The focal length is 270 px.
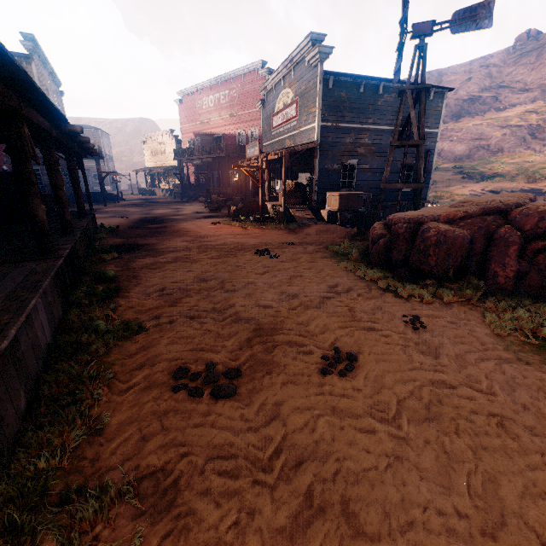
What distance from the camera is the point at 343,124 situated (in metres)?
14.2

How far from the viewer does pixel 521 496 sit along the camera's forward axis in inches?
87.4

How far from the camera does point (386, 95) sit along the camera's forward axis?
14.5 metres

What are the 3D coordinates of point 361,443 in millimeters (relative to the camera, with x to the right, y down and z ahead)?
(855, 1647, 2643)

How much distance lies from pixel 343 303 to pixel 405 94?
8361 millimetres

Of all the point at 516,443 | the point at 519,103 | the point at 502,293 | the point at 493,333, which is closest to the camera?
the point at 516,443

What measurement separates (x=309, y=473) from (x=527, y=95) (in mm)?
77735

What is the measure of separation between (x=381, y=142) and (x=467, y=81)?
218ft

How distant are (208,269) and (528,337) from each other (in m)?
6.95

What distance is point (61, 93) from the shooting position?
31766mm

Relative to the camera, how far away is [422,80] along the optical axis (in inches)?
360

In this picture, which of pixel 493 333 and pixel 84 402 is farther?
pixel 493 333

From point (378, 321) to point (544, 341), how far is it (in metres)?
2.44

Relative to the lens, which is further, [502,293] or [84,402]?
[502,293]

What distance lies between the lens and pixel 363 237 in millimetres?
11469

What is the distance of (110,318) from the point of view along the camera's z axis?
4.71 metres

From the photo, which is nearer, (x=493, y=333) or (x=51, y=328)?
(x=51, y=328)

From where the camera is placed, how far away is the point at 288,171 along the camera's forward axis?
1812cm

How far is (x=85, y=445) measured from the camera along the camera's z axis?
264 centimetres

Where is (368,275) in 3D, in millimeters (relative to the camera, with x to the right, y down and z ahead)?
(2466, 55, 7016)

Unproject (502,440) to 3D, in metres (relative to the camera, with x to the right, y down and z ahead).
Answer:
(2.26, 1.64, 2.68)

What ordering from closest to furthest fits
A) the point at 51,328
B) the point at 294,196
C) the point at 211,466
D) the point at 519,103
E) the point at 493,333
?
the point at 211,466
the point at 51,328
the point at 493,333
the point at 294,196
the point at 519,103

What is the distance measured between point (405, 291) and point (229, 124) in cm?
3094
